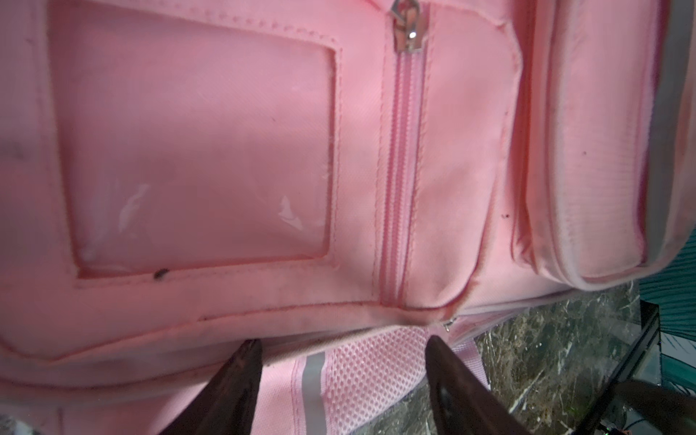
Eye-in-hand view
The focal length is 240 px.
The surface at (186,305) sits 8.2 cm from the camera.
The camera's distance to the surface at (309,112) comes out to 8.3 cm.
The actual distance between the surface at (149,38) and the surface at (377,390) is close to 16.6 cm.
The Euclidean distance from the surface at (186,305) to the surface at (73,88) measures 6.4 cm.
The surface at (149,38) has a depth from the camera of 6.5 cm.
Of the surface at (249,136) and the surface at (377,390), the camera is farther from the surface at (377,390).
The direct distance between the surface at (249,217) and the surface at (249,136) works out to 2.6 cm.
